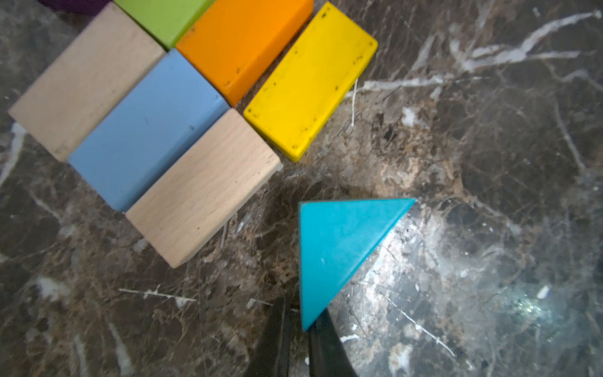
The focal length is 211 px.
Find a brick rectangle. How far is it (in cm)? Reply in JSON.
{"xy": [147, 130], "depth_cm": 8.5}
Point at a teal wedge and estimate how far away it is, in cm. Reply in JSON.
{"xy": [339, 248], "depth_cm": 7.2}
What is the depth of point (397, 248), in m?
0.10
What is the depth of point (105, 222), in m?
0.10
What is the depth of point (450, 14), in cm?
10.7
